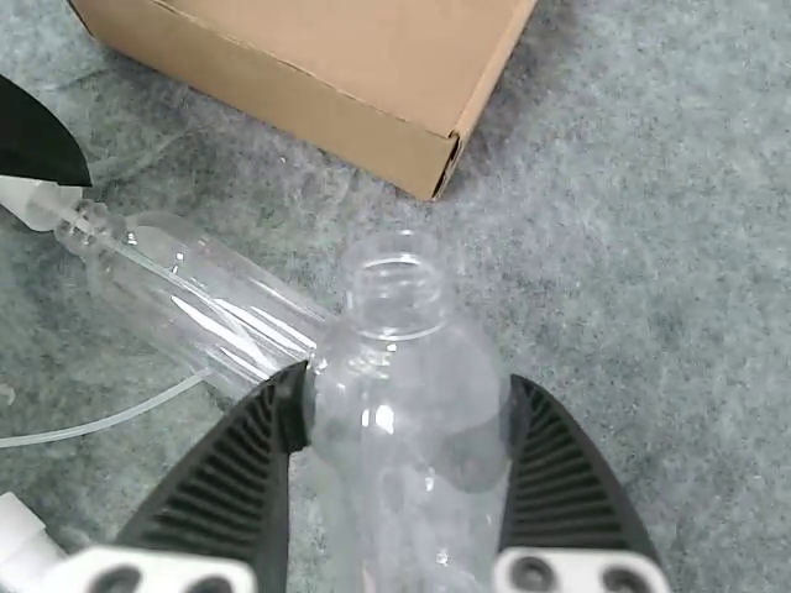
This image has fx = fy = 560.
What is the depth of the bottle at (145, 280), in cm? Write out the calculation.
Real size ≈ 4.4 cm
Opposite edges: (121, 319), (184, 220)
Size in pixels = sqrt((184 - 121)^2 + (319 - 220)^2) = 117 px
Distance = focal length * real size / size in pixels = 560 * 4.4 / 117 = 21.1 cm
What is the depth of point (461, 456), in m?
0.129
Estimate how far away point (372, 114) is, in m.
0.181
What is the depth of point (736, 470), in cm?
22.7
